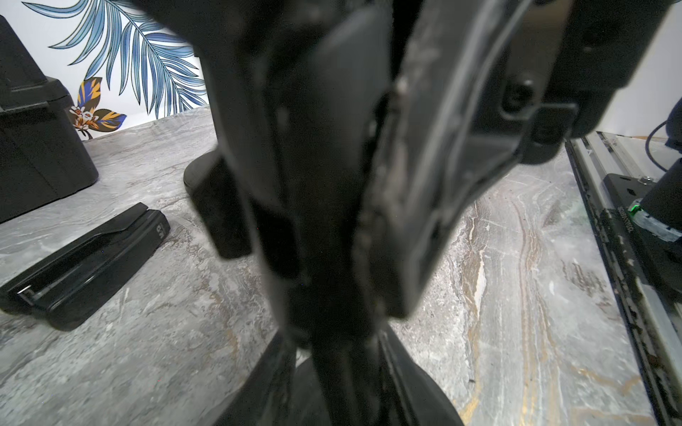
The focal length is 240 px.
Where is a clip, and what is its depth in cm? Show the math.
Pixel: (85, 265)
Endpoints: (70, 242), (106, 301)
Size in pixels = sqrt((106 - 70)**2 + (301 - 242)**2) = 69 px
Physical size ~ 5.4 cm
Depth = focal length * physical size / size in pixels = 240 * 5.4 / 69 = 18.8 cm
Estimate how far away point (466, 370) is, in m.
0.153
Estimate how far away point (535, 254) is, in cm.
22.8
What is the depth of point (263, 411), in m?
0.061
